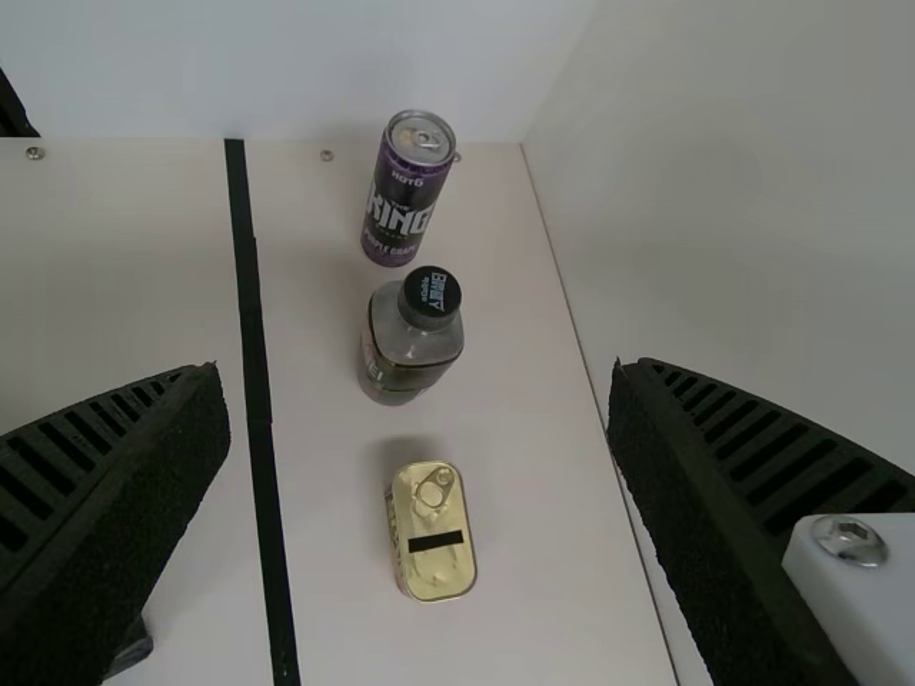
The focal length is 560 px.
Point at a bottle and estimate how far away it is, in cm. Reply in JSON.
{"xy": [412, 343], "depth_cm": 38.1}
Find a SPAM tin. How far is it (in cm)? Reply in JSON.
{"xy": [433, 536], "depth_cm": 42.0}
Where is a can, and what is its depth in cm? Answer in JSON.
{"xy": [405, 192], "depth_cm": 44.2}
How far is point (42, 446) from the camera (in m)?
0.08
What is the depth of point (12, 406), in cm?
41.7
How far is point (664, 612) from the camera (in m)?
0.49
